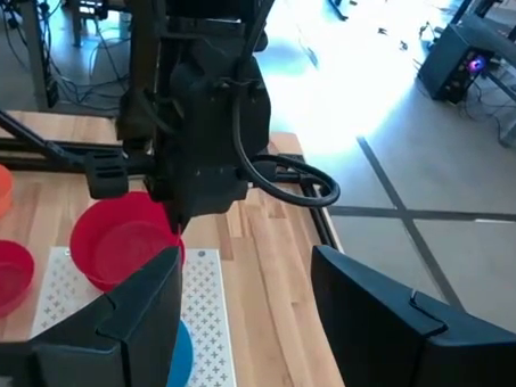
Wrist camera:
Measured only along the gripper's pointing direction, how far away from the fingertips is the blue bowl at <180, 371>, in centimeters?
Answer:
That'd be 18.4 centimeters.
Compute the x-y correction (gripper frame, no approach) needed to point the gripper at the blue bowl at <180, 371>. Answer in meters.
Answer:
The sideways and vertical offset from the gripper's axis to the blue bowl at <180, 371> is 0.050 meters to the left and 0.225 meters down.
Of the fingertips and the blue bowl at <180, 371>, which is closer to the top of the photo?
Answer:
The fingertips are closer to the top edge than the blue bowl at <180, 371>.
